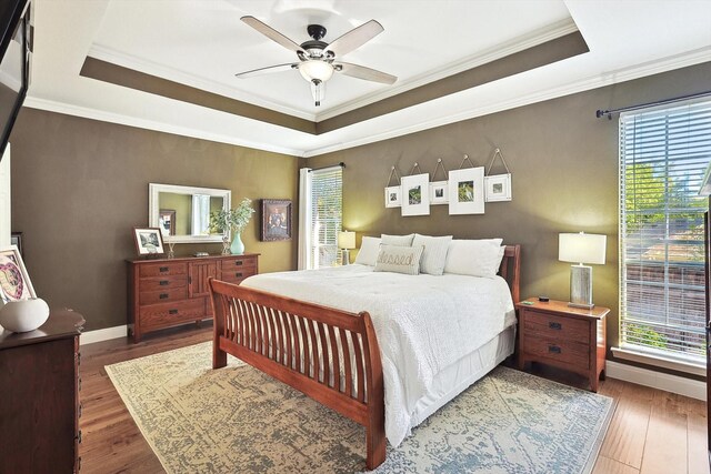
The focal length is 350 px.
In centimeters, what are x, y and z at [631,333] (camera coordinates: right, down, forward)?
(236, 82, 297)

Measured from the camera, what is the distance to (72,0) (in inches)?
81.9

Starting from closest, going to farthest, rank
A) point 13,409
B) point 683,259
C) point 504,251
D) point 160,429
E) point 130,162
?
point 13,409
point 160,429
point 683,259
point 504,251
point 130,162

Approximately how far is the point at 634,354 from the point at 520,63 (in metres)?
2.62

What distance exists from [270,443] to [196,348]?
2.03 metres

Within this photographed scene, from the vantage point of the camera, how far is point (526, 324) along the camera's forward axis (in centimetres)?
306

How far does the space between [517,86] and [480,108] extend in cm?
59

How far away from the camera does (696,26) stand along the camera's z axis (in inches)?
90.7

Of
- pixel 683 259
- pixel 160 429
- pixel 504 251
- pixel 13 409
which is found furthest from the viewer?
pixel 504 251

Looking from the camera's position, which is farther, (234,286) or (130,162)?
(130,162)

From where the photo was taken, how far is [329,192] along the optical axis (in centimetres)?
570

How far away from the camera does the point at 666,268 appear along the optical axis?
9.15 feet

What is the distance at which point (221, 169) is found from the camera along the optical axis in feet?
16.4

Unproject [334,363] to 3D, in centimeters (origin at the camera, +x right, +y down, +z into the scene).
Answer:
(-12, 77, 211)

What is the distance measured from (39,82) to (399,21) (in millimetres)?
3264

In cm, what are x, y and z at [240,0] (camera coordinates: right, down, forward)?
(-81, -166, 244)

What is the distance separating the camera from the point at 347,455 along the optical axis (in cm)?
196

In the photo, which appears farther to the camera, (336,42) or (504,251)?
(504,251)

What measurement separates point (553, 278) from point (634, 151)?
1271 millimetres

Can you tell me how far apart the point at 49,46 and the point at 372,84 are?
2788 millimetres

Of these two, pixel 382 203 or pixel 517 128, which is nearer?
pixel 517 128

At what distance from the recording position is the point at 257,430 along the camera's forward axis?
2219 mm

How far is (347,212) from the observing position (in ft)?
17.7
